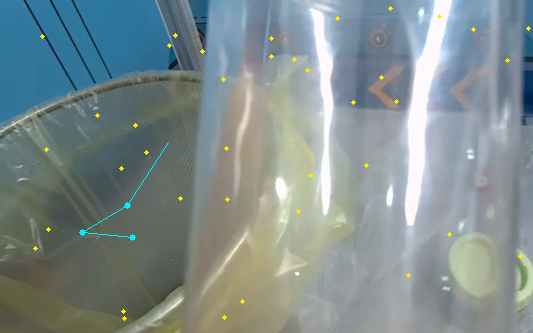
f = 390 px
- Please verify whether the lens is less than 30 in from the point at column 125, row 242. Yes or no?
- Yes.
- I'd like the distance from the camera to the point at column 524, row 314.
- 16.4 in.
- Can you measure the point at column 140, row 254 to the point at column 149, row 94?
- 6.3 in.
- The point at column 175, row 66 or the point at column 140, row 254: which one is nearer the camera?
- The point at column 140, row 254.
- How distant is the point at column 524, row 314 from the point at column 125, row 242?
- 17.6 in.
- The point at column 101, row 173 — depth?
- 16.0 in.
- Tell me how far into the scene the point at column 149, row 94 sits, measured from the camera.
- 15.2 in.
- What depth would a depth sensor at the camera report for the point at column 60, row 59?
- 25.2 in.
